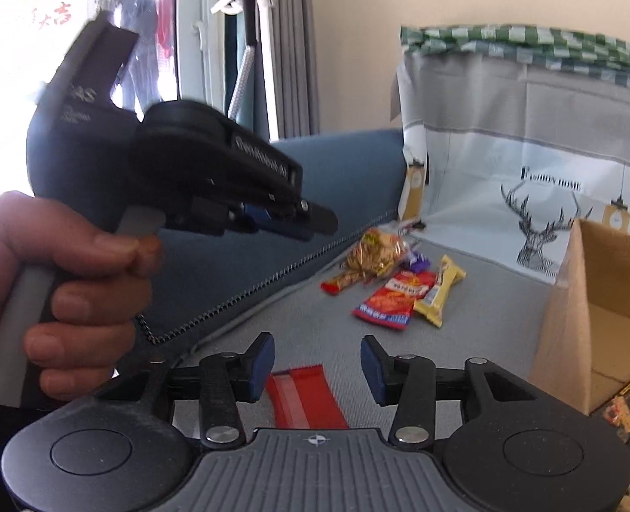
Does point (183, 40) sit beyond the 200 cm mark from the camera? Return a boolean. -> False
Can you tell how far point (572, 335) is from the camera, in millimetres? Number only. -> 142
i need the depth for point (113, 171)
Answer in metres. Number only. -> 0.116
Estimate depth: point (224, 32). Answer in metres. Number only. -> 0.746
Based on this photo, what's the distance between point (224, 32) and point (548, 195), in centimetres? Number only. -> 91.6
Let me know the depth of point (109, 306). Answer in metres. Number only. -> 0.114
